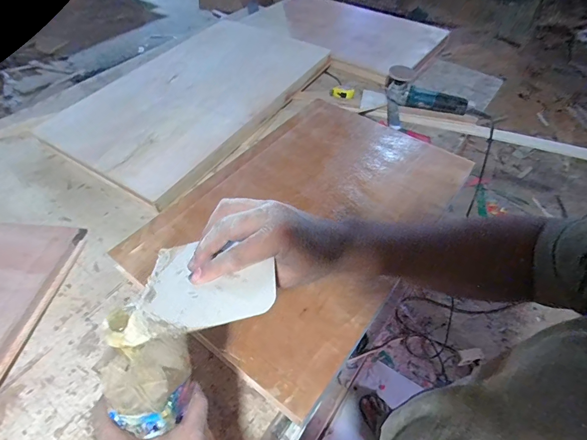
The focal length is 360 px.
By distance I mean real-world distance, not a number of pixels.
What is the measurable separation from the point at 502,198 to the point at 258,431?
1.854 metres

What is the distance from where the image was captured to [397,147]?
93.3cm

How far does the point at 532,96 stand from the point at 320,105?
191.0 centimetres

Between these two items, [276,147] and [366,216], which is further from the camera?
[276,147]

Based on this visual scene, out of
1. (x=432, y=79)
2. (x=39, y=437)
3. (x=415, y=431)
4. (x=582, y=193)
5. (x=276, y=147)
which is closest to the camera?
(x=415, y=431)

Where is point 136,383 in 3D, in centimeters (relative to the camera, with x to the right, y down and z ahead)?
(-13.8, 14.5, 31.4)

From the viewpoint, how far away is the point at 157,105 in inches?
44.09

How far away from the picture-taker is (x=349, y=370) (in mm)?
1341

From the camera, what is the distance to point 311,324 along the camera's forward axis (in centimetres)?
62.5

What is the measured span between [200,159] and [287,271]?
26.98 inches

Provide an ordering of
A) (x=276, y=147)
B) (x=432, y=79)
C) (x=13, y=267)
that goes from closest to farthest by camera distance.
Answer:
(x=13, y=267), (x=276, y=147), (x=432, y=79)

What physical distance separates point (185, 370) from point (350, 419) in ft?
3.621

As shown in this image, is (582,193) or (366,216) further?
(582,193)

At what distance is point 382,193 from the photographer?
0.868 meters

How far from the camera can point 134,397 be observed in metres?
0.315

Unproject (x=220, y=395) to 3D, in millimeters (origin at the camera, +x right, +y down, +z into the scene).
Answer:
(-124, 298, 604)

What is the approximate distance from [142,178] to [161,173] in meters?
0.050

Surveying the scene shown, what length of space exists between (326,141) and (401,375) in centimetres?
94.1

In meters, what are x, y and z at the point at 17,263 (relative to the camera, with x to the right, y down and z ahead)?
(-0.540, 0.086, 0.698)

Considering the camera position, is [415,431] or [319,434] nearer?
[415,431]

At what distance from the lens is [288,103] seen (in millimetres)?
1134

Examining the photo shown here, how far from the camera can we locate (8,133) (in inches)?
41.34

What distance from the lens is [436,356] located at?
139.5 cm
